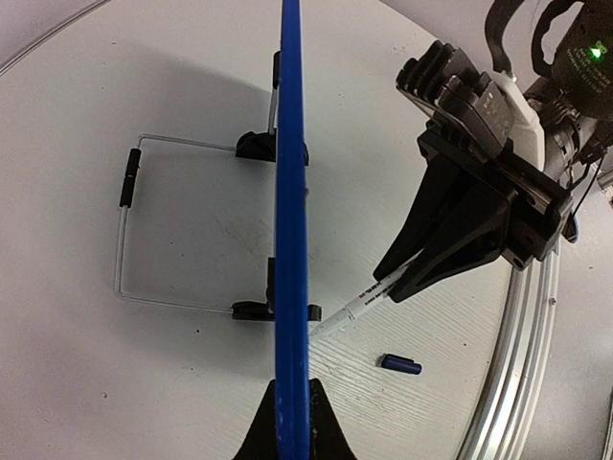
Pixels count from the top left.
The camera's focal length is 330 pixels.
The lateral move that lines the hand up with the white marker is 4.3 cm right.
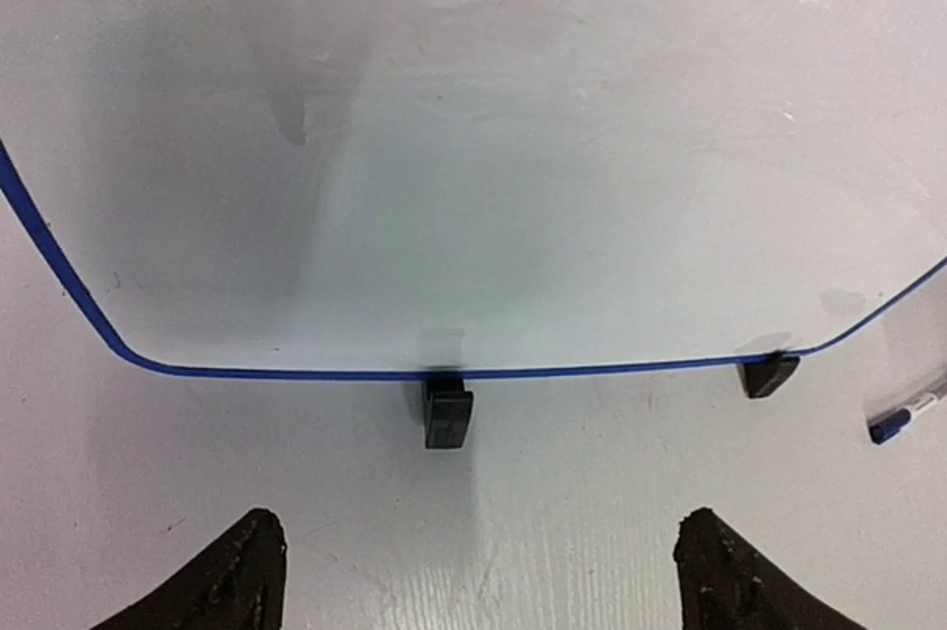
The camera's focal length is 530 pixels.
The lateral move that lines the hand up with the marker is 25.6 cm right.
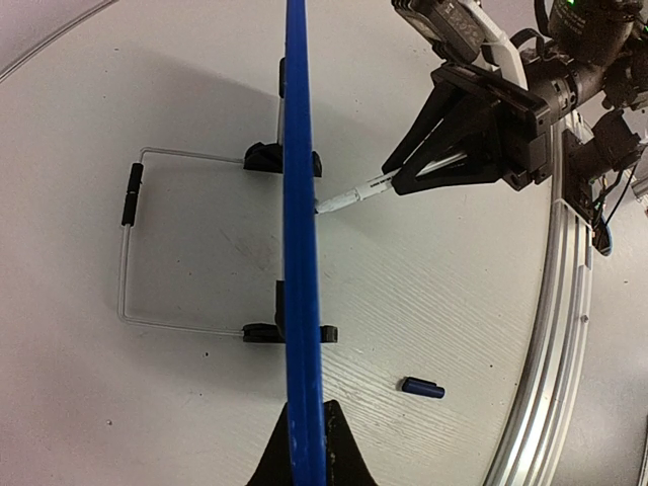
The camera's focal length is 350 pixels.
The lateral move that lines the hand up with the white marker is 4.3 cm right.
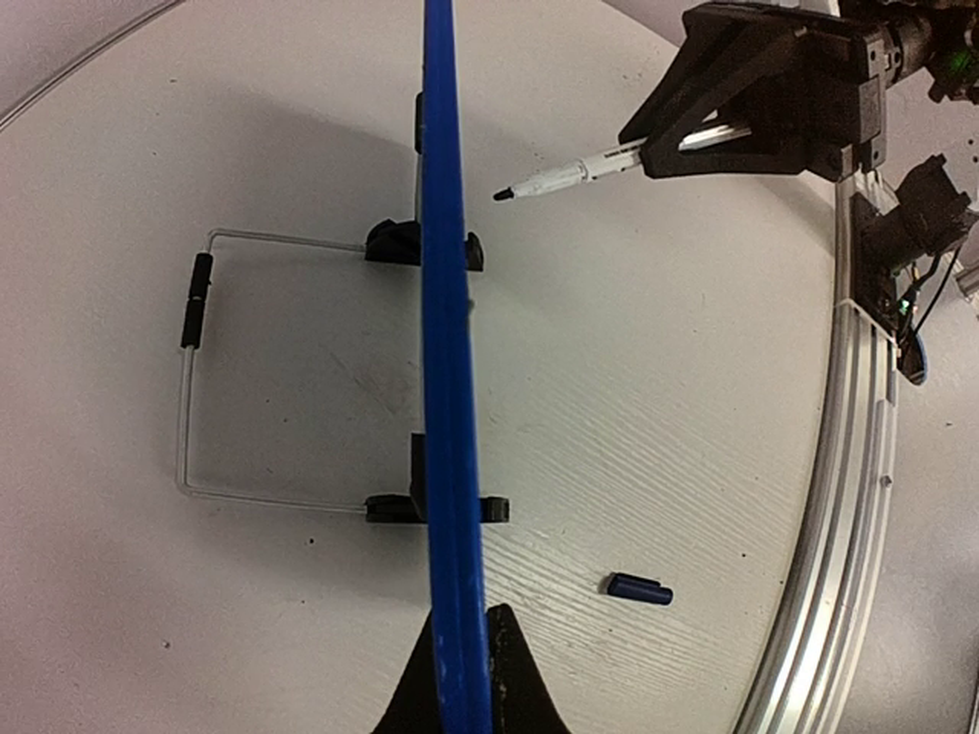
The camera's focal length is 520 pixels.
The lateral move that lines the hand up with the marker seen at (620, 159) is 5.2 cm right.
